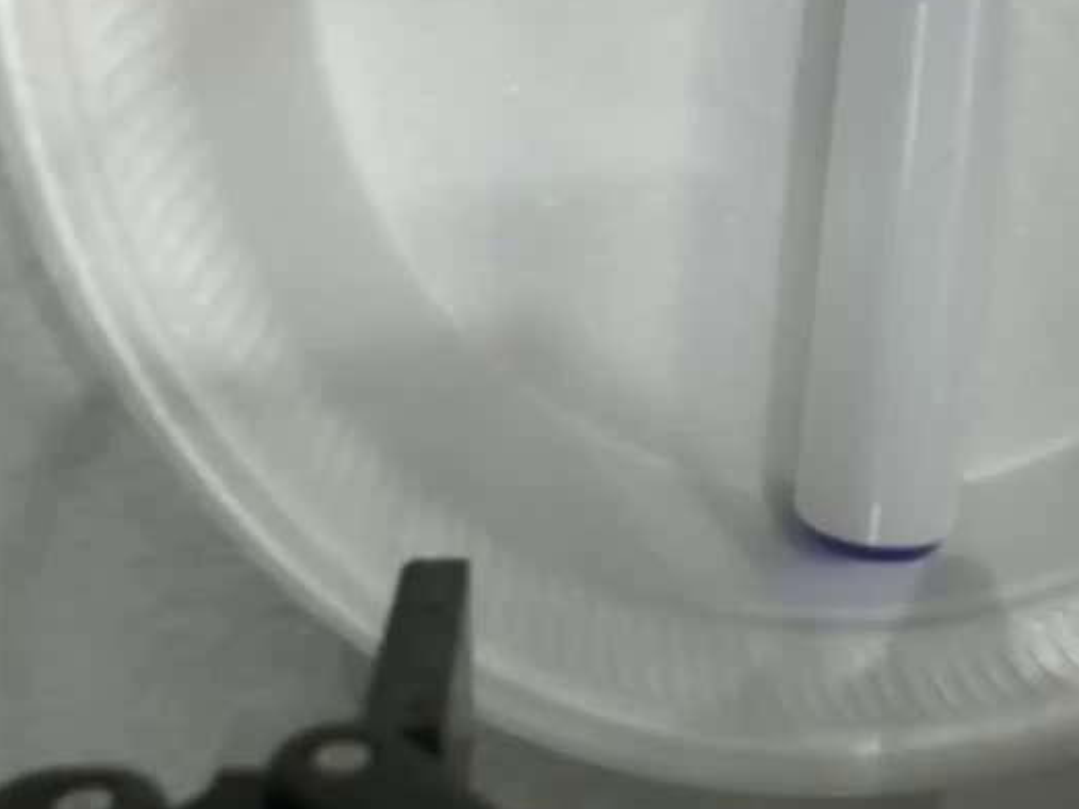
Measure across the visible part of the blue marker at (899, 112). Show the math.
Real span ≈ 1.9 cm
Opposite edges: (833, 106), (976, 120)
Apparent span = √((976 − 833)² + (120 − 106)²) = 144 px
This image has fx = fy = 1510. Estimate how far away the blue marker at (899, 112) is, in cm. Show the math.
Depth = focal length × real span / apparent span = 1510 × 1.9 / 144 = 19.9 cm
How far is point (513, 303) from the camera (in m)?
0.203
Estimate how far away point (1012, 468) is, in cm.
22.7
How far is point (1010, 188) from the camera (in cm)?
21.1
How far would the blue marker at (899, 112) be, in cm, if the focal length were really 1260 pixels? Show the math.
Depth = focal length × real span / apparent span = 1260 × 1.9 / 144 = 16.6 cm
